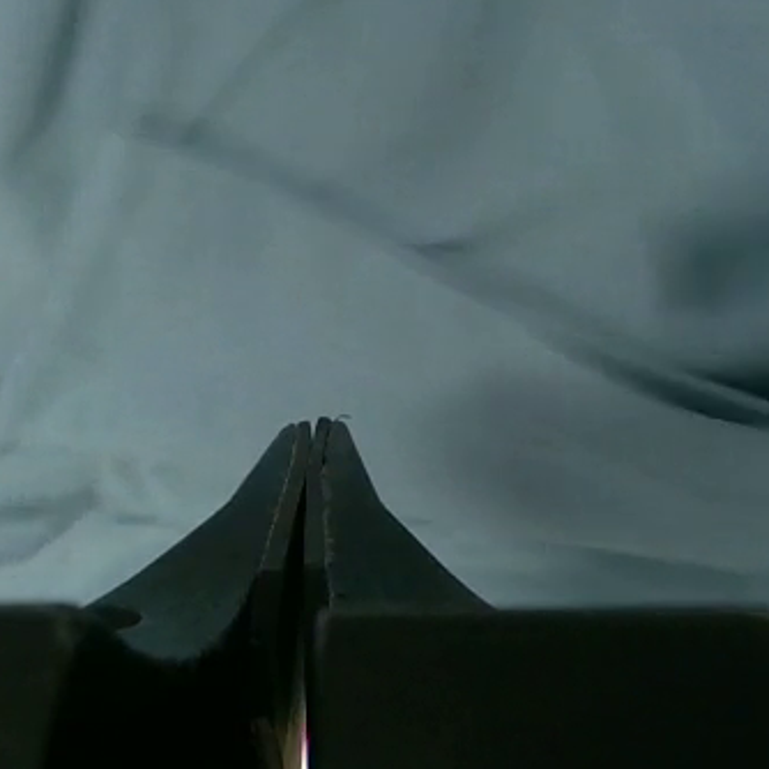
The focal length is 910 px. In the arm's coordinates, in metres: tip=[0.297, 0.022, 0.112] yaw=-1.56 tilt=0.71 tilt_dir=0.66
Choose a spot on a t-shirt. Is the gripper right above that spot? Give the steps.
T-shirt: pixel (519, 120)
Spot straight below the gripper: (487, 304)
Gap right in the image ≈ 0.005 m
Gap up in the image ≈ 0.044 m
Image right, in the arm's axes = (cos(yaw), sin(yaw)) = (cos(-1.56), sin(-1.56)) = (0.011, -1.000)
Image up, in the arm's axes = (-sin(yaw), cos(yaw)) = (1.000, 0.011)
Move = gap right × image right + gap up × image up = 0.005 × (0.011, -1.000) + 0.044 × (1.000, 0.011) = (0.044, -0.005) m
New position = tip + move = (0.297, 0.022) + (0.044, -0.005) = (0.341, 0.017) m
Distance to move = √(0.044² + (-0.005)²) = 0.044 m
Lined up (within 0.02 m)? 0.044 ≥ 0.02, so no
